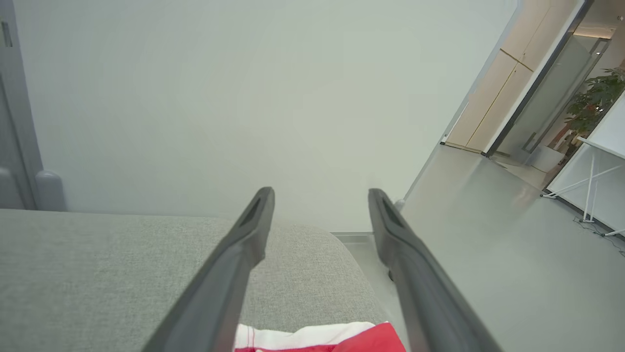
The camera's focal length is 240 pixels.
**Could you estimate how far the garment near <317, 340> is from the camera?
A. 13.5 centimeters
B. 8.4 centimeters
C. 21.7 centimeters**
C

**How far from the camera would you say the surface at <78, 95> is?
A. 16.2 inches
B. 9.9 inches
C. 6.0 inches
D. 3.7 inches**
A

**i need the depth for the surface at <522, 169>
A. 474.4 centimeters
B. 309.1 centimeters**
B

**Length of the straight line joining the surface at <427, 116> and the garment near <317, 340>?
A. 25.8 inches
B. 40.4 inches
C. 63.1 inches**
A

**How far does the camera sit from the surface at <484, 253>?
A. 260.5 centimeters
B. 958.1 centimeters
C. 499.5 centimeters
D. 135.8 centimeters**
D

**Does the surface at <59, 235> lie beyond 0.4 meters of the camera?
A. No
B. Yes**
A

